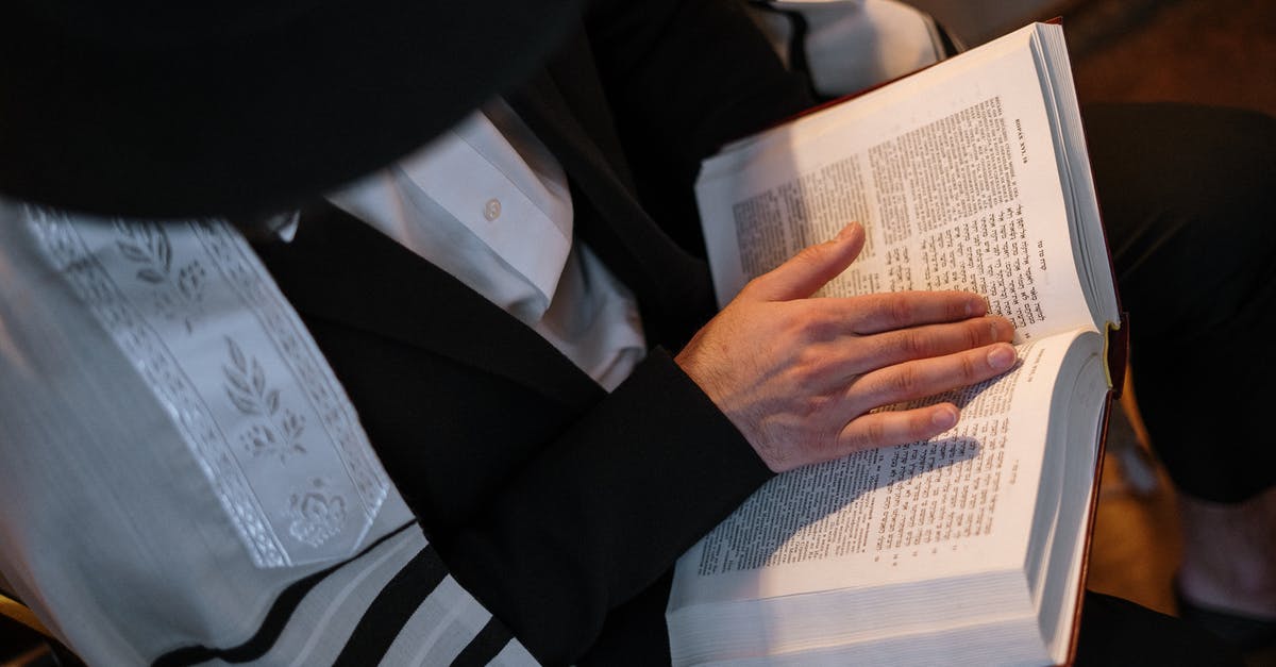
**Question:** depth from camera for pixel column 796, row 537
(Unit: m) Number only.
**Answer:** 0.875

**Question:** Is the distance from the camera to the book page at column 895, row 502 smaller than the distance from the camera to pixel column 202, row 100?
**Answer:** no

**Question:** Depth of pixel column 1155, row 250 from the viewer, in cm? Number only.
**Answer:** 105.5

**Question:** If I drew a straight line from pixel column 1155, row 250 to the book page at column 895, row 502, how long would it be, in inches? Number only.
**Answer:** 12.8

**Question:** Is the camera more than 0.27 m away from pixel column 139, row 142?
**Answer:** yes

